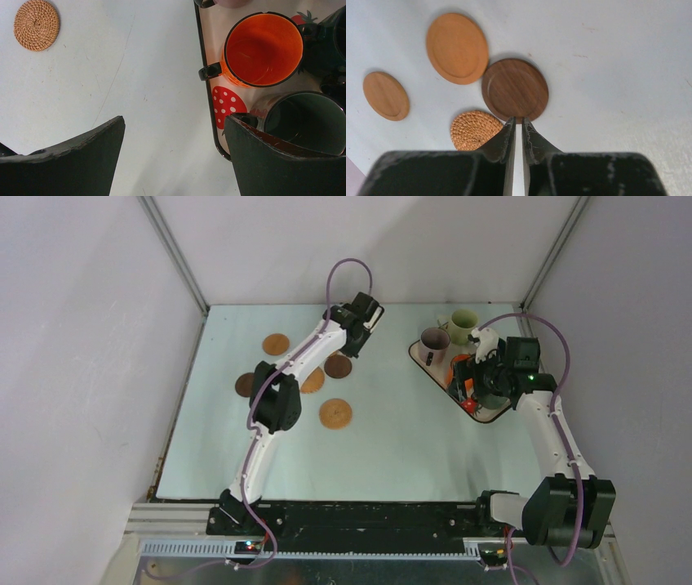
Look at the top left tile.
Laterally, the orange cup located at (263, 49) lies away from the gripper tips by 139 mm right.
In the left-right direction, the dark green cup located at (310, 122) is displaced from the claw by 195 mm right.
